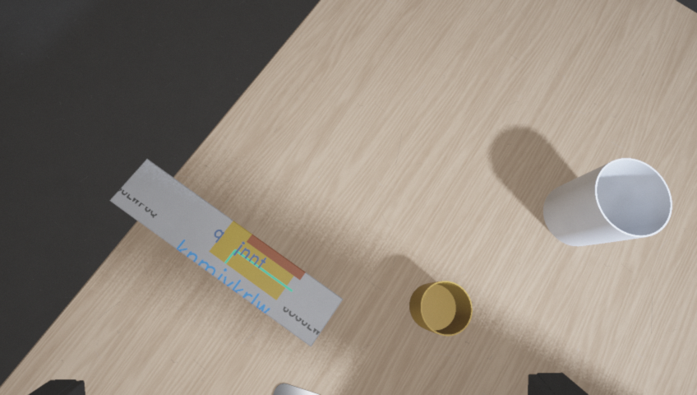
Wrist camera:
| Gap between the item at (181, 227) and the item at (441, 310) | 2.8 inches |
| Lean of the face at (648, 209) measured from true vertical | 1 deg |
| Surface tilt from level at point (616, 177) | 89 deg |
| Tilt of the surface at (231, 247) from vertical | 90 deg |
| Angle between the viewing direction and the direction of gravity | 14 deg |
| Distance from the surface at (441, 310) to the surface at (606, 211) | 8.5 inches |
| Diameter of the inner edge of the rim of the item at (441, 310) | 1.8 inches |
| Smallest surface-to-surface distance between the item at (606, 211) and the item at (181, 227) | 9.4 inches |
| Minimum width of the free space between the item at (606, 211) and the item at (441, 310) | 5.1 inches |
